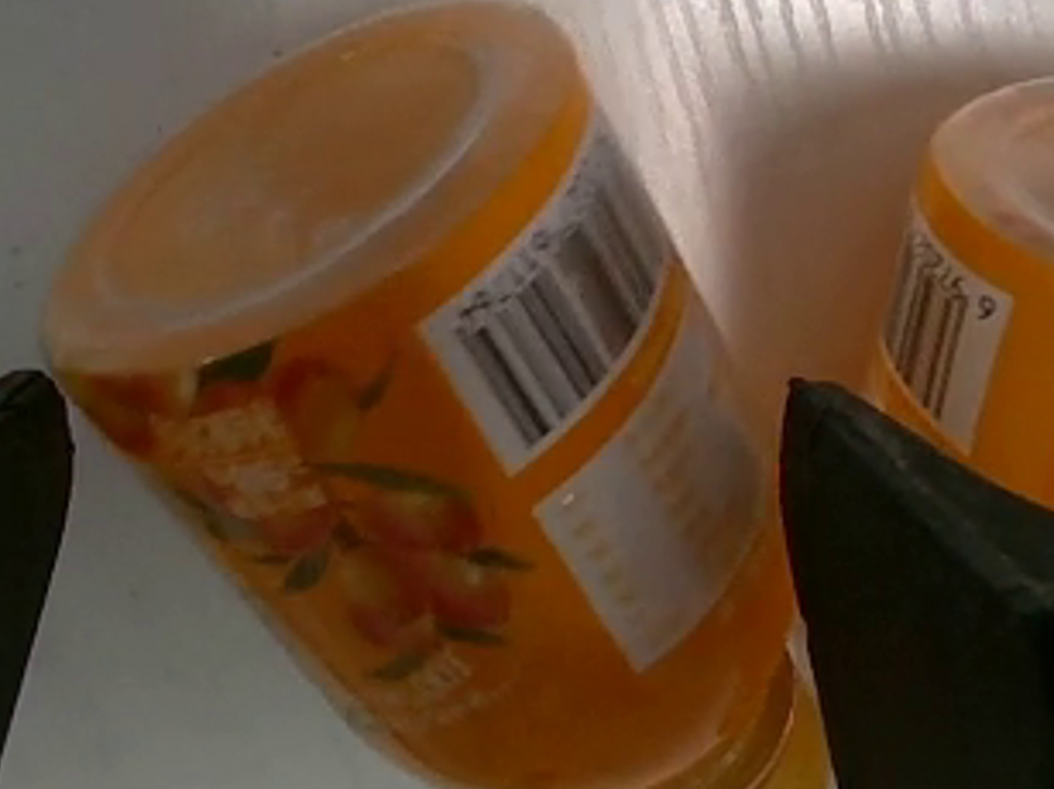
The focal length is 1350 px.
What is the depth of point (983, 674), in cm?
8.8
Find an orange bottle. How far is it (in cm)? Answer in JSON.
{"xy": [389, 320], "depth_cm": 10.9}
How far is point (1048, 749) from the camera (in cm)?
7.7
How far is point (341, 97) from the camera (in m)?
0.151
